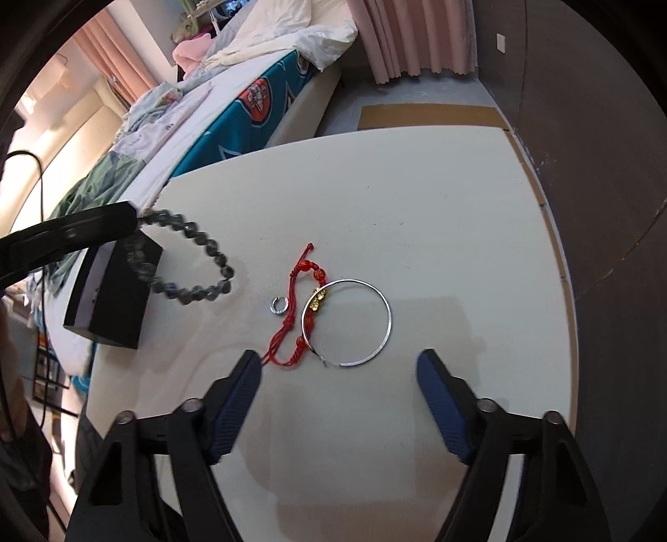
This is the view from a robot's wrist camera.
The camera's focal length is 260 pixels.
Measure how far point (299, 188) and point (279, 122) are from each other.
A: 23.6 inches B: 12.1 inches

A: 23.6 inches

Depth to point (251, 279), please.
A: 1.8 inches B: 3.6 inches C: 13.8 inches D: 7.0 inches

D: 7.0 inches

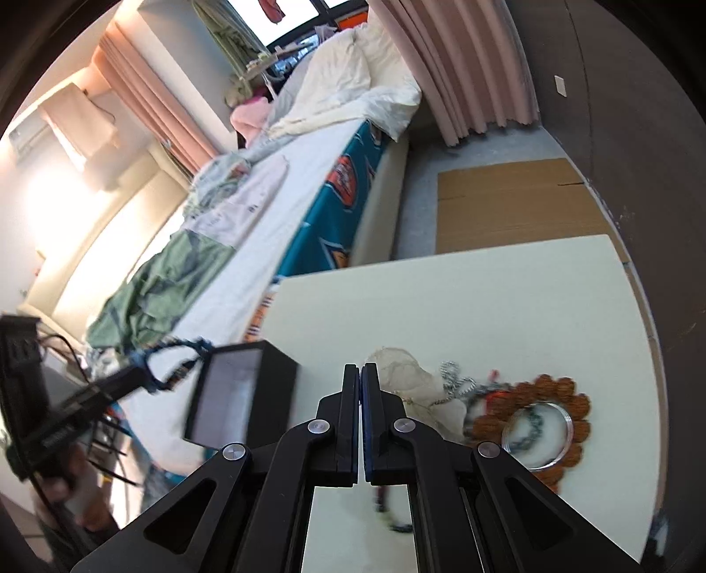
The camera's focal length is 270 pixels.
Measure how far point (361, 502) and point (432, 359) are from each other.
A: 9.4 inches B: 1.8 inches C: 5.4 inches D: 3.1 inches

C: 5.4 inches

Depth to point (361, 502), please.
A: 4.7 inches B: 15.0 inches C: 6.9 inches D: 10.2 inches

C: 6.9 inches

